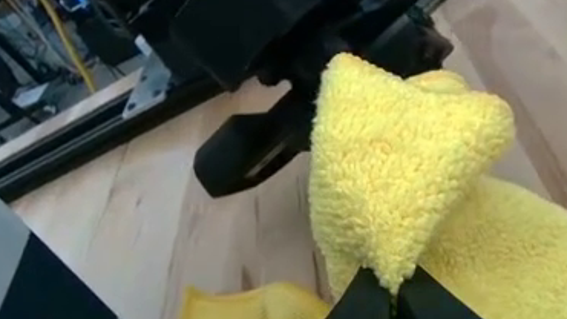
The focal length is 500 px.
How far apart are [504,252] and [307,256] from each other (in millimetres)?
167

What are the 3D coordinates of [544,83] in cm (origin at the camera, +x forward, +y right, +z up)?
(26.6, 14.6, 4.3)

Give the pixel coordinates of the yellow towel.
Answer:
(465, 227)

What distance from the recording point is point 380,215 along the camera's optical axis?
10.0cm

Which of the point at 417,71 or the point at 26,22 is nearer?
the point at 417,71

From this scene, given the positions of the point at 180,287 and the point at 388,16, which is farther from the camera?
the point at 180,287

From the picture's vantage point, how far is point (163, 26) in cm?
44.8

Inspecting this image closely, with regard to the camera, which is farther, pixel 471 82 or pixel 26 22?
pixel 26 22

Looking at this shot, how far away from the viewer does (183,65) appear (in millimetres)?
479

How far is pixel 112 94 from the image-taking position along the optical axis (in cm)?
61.6

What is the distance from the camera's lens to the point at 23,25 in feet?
12.107

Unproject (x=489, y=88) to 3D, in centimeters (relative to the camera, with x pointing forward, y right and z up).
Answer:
(28.8, 12.3, 4.3)

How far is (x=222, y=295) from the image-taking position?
0.284 meters

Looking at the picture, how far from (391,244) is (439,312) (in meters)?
0.022

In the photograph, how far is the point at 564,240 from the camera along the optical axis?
0.364 ft

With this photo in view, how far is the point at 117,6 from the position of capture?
420mm

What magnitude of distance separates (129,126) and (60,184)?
0.317 feet

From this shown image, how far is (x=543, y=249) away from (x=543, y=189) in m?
0.121
